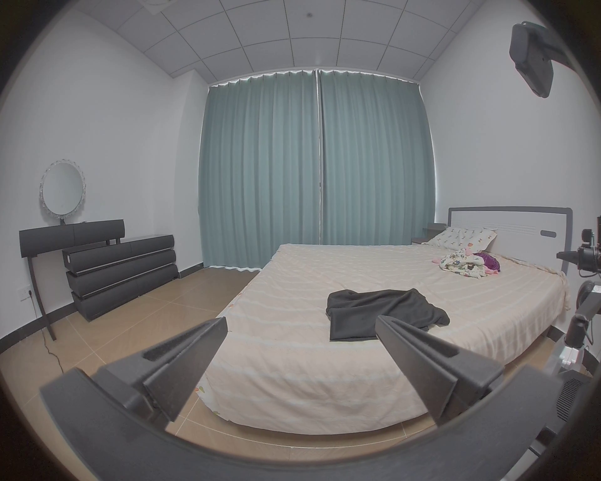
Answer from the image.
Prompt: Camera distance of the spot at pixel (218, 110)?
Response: Close to 1.873 m.

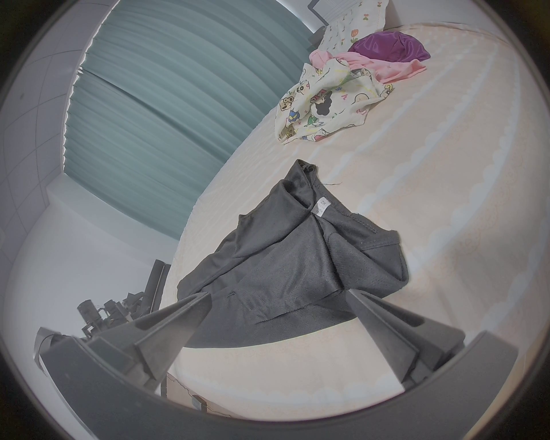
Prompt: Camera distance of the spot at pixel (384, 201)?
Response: Close to 0.129 m.

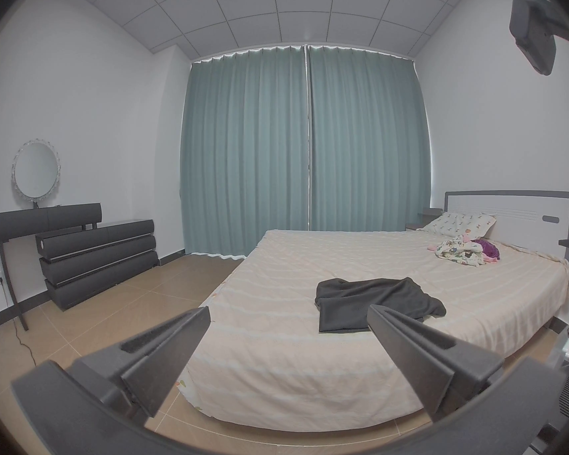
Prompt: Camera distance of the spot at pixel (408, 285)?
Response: Close to 0.478 m.

